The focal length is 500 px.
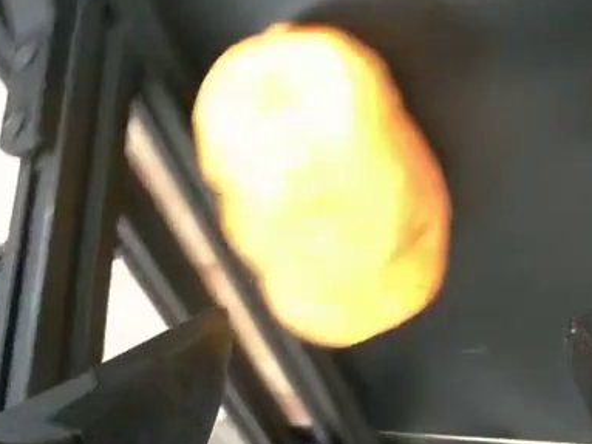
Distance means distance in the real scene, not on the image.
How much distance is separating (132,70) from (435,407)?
196 millimetres

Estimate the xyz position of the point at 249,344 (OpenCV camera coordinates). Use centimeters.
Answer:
(-2.2, 5.9, 24.5)

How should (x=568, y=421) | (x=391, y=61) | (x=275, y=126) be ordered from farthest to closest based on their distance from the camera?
(x=568, y=421) → (x=391, y=61) → (x=275, y=126)

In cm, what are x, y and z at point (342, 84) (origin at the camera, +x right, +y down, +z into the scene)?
(1.2, -3.4, 12.6)

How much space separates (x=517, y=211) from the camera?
16.1 centimetres

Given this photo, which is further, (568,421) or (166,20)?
(568,421)

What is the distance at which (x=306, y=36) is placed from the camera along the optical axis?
0.423 ft

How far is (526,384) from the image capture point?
203 millimetres

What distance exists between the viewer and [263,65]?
13.3cm

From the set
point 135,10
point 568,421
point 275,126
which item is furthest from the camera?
point 568,421

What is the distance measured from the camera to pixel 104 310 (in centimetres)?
14.6

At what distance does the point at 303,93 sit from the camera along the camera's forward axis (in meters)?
0.130

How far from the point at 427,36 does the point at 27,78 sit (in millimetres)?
115

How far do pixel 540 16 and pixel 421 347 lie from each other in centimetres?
14.3

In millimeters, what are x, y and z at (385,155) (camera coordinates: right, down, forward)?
(23, -17, 128)

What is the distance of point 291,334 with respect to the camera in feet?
0.746

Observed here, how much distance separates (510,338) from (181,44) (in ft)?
0.547

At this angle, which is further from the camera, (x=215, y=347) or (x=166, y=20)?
(x=166, y=20)

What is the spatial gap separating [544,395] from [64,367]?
183 mm

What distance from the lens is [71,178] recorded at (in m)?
0.150

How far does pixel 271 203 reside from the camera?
0.444 feet

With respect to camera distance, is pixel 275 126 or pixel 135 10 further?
pixel 135 10

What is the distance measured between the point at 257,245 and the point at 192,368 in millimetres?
61
